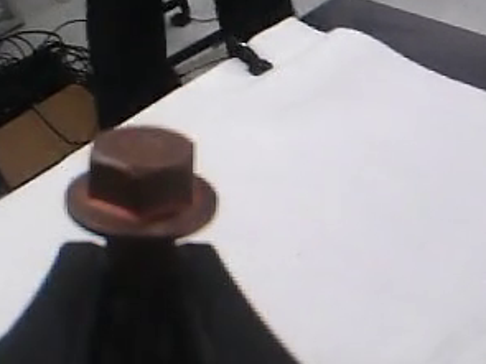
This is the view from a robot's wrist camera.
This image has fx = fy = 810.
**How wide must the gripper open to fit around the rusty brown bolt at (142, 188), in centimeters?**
1.9 centimeters

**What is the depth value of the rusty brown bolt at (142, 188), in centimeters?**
10.5 centimeters

